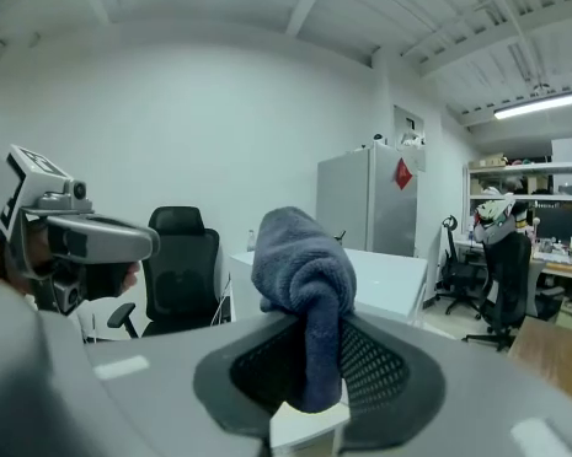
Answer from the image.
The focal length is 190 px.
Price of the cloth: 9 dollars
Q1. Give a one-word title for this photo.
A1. Workspace

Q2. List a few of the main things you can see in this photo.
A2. Towel, black basket, office chairs, cabinet, shelves

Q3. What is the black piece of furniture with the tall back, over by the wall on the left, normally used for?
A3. Sitting on

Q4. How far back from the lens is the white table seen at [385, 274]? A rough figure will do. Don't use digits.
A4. One foot

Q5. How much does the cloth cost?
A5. The cloth costs 9 dollars.

